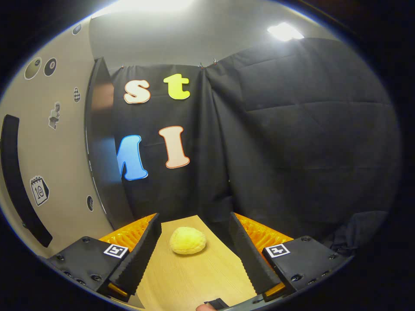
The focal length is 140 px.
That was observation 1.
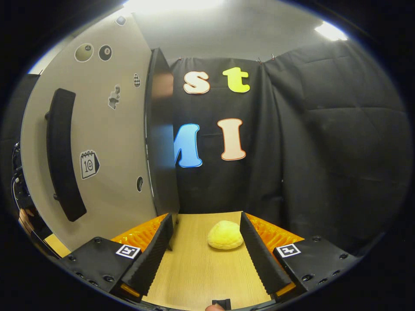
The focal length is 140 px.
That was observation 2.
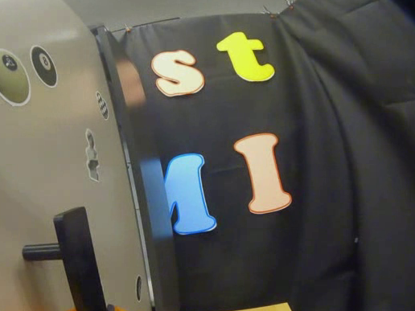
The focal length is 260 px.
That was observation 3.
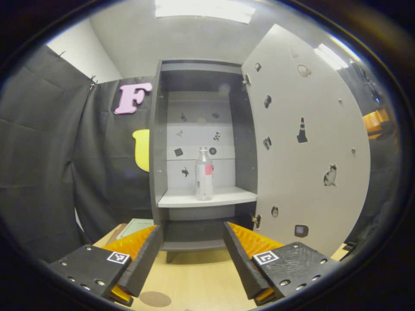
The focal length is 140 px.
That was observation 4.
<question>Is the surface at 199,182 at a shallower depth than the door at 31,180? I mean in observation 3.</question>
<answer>No</answer>
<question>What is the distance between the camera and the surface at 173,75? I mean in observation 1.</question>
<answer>About 0.841 metres</answer>
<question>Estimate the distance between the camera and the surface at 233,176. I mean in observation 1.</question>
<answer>About 0.810 metres</answer>
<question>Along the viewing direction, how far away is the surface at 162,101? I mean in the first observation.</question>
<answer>About 0.798 metres</answer>
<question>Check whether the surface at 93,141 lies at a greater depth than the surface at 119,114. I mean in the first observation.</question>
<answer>No</answer>
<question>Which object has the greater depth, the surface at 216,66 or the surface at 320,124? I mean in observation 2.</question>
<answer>The surface at 216,66</answer>
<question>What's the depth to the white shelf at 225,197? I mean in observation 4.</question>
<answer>About 0.500 metres</answer>
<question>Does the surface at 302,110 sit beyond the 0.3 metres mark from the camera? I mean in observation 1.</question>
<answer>Yes</answer>
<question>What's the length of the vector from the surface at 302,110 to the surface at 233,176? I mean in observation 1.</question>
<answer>About 0.575 metres</answer>
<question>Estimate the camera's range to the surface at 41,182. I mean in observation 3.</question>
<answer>About 0.115 metres</answer>
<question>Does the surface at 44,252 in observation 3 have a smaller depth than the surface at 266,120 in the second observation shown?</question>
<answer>Yes</answer>
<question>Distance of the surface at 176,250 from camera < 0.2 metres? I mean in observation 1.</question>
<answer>No</answer>
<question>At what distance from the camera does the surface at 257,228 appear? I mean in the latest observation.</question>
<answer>About 0.412 metres</answer>
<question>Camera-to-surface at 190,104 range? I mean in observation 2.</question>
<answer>About 0.805 metres</answer>
